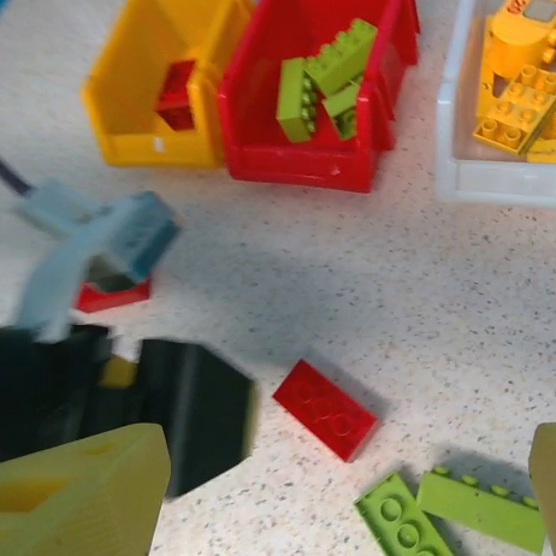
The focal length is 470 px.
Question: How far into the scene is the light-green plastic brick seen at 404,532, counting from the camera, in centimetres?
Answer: Roughly 26.4 centimetres.

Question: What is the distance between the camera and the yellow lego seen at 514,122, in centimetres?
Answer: Roughly 29.6 centimetres.

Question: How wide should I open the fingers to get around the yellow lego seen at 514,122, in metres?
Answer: Roughly 0.034 metres.

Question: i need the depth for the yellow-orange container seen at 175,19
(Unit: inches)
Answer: Roughly 18.2 inches.

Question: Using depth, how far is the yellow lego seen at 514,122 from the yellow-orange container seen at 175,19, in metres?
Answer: Roughly 0.355 metres.

